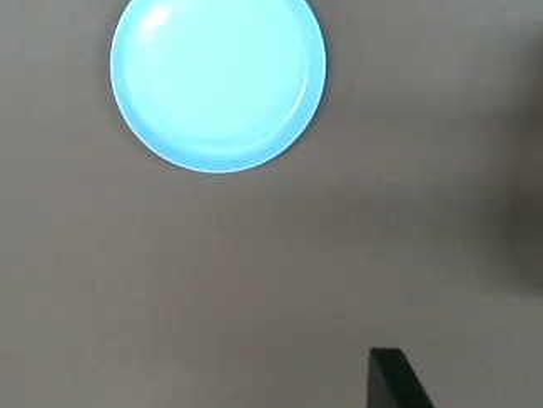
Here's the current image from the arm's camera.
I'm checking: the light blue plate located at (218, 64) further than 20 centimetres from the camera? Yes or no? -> yes
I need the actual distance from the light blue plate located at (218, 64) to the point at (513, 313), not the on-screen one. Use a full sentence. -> A string stretched from the light blue plate located at (218, 64) to the point at (513, 313) would measure 36.7 centimetres.
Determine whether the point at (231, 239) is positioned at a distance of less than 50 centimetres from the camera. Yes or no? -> no
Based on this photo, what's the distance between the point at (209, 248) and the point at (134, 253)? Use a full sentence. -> The real-world distance between the point at (209, 248) and the point at (134, 253) is approximately 7.0 centimetres.
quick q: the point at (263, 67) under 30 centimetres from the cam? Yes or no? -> no
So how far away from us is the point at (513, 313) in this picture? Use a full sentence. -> In camera coordinates, the point at (513, 313) has a depth of 64.8 centimetres.
